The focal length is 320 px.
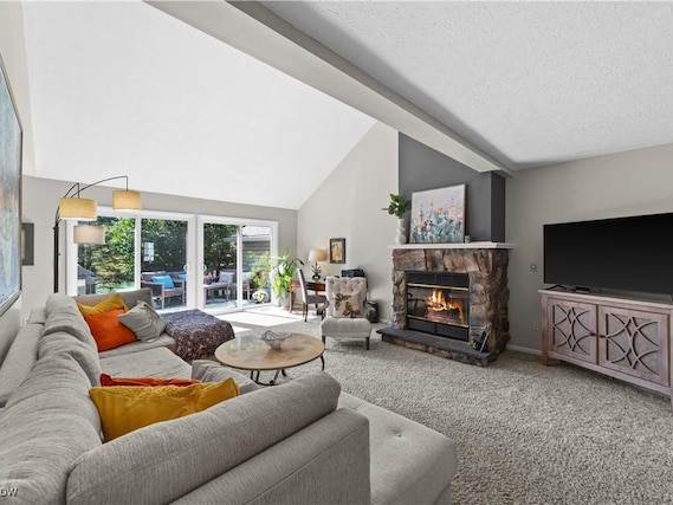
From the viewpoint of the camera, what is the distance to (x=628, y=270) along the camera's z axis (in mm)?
3003

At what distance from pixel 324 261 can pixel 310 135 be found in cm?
254

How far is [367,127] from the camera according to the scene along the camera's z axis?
19.7 ft

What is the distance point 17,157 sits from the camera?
6.43 feet

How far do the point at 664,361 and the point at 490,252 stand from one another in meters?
1.69

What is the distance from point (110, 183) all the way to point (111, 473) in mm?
5458

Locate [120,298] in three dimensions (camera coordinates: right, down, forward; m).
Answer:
(-2.23, 0.48, 3.27)

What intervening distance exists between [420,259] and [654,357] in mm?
2406

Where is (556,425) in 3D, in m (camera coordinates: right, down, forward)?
(1.60, 1.26, 2.39)

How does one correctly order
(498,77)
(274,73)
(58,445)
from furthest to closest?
(274,73) → (498,77) → (58,445)

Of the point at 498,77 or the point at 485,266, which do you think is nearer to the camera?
the point at 498,77

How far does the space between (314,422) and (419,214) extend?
3.98 meters

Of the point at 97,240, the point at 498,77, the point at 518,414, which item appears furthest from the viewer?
the point at 97,240

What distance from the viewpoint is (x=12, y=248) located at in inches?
68.9

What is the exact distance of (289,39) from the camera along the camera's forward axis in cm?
147

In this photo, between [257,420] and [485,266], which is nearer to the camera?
[257,420]

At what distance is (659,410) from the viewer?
2.60 m

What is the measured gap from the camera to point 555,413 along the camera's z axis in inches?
100

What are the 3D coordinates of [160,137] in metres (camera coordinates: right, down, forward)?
(-2.41, -1.56, 4.34)

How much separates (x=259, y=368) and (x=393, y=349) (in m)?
2.31

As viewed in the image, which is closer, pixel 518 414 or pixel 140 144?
pixel 518 414

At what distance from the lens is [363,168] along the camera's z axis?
6.20 meters

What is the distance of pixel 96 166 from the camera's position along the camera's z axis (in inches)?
176
